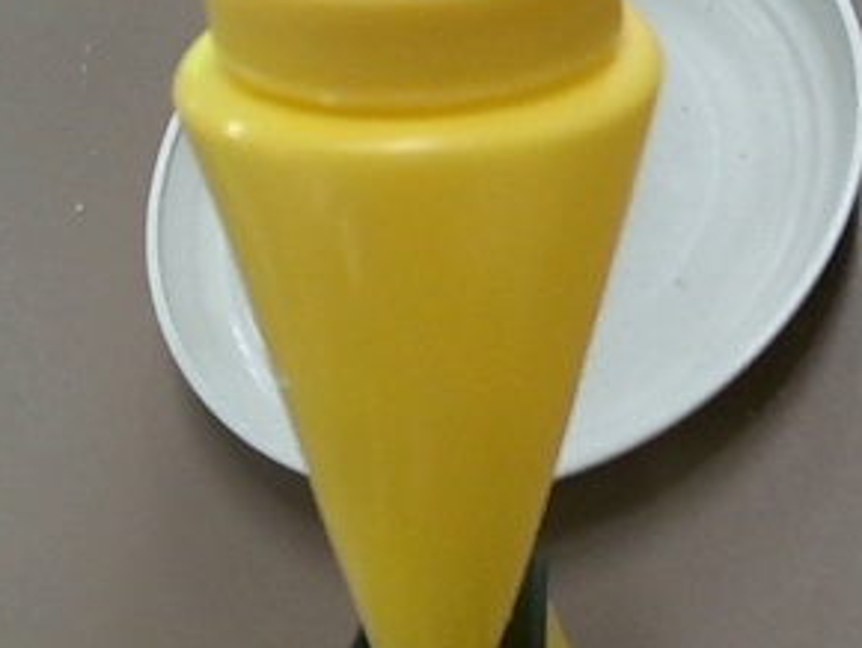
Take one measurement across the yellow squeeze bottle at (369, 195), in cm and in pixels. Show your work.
Physical size ≈ 3.6 cm
Opposite edges: (201, 158), (613, 251)
Size in pixels = √((613 − 201)² + (251 − 158)²) = 422 px
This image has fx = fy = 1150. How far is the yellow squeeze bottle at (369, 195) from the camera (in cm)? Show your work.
Depth = focal length × physical size ÷ size in pixels = 1150 × 3.6 ÷ 422 = 9.8 cm
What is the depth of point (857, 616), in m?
0.242
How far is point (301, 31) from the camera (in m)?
0.090
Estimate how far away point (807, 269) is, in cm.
25.5
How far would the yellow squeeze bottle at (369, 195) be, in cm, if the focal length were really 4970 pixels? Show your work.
Depth = focal length × physical size ÷ size in pixels = 4970 × 3.6 ÷ 422 = 42.4 cm
